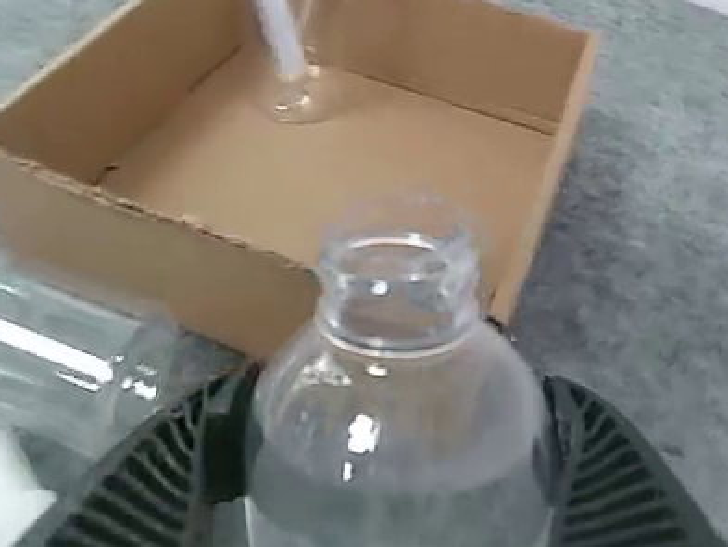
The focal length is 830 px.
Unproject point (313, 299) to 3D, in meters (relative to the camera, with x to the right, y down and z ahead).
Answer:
(-0.013, 0.007, 0.217)

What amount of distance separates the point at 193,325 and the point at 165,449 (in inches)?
5.44

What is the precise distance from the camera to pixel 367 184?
0.308 metres

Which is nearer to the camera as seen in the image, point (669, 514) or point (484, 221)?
point (669, 514)

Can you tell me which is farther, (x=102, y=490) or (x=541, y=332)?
(x=541, y=332)

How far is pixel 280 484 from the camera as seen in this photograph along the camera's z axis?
0.113 m

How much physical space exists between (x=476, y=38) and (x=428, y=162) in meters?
0.052

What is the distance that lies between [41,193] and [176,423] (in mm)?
139

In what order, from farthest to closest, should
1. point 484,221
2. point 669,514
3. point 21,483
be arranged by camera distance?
point 484,221 > point 21,483 > point 669,514

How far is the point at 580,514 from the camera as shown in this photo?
9.6 centimetres

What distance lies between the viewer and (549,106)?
1.077 feet

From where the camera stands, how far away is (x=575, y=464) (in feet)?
0.346

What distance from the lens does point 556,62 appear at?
312mm

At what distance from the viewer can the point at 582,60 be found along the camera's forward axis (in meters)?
0.287

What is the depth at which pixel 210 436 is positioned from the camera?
115mm

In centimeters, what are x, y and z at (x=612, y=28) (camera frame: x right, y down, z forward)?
(12.1, -11.9, 39.8)

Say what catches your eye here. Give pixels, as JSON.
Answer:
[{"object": "clear bottle", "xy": [393, 445]}]

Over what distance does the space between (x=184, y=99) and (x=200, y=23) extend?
3.0 centimetres
